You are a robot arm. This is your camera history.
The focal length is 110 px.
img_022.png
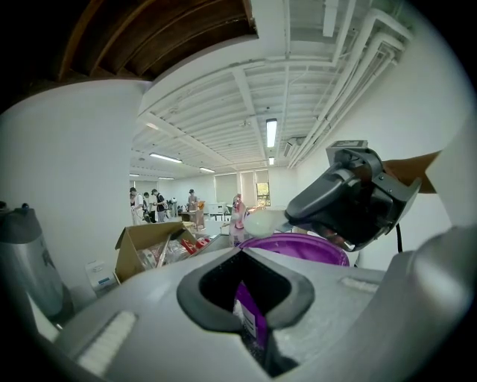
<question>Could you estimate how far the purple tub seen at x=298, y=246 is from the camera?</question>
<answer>~0.20 metres</answer>
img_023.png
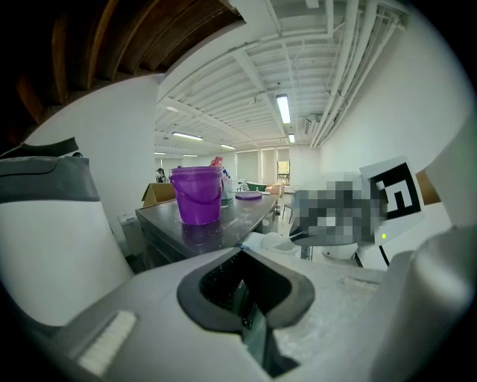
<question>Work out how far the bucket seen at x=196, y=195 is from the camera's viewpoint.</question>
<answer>~0.29 metres</answer>
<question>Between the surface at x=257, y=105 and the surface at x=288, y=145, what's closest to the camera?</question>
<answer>The surface at x=257, y=105</answer>
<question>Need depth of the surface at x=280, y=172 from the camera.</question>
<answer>~4.28 metres</answer>
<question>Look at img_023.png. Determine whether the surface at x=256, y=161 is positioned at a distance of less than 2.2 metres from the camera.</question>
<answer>Nope</answer>
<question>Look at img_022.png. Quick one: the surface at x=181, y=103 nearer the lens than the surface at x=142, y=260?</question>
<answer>Nope</answer>
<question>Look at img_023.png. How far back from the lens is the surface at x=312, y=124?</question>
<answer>~2.55 metres</answer>
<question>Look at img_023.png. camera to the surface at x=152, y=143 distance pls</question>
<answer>~1.15 metres</answer>
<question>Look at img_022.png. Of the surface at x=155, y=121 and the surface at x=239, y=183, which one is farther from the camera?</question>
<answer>The surface at x=239, y=183</answer>
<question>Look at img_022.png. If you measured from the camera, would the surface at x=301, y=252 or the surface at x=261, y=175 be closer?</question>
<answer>The surface at x=301, y=252</answer>
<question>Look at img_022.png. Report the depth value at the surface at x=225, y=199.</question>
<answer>~4.44 metres</answer>
